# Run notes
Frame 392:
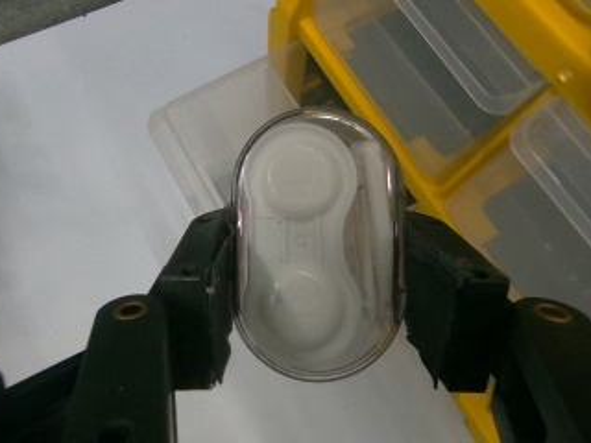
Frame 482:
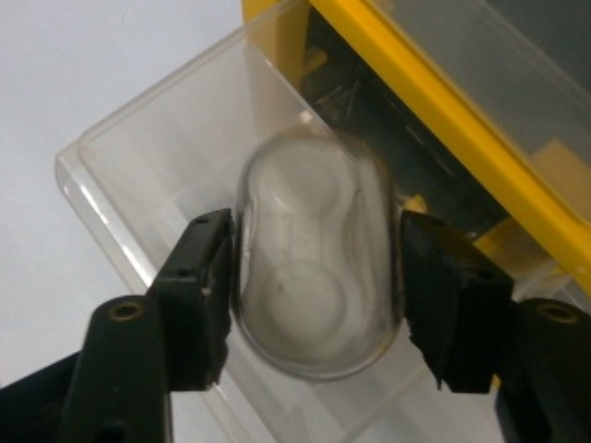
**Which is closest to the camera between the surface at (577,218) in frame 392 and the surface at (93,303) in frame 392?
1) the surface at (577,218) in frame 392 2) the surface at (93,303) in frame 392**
1

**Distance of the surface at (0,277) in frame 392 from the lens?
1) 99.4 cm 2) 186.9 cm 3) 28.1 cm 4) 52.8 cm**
3

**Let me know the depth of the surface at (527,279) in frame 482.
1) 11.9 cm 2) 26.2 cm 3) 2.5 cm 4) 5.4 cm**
1

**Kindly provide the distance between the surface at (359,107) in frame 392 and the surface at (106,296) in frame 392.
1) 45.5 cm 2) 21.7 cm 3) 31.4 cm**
2

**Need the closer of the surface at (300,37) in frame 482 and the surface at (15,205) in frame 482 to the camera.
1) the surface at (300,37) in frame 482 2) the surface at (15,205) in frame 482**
1

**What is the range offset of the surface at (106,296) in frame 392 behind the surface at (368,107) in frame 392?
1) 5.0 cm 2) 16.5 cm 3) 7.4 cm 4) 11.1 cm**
3

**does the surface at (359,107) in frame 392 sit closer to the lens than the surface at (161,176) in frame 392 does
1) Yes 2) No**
1

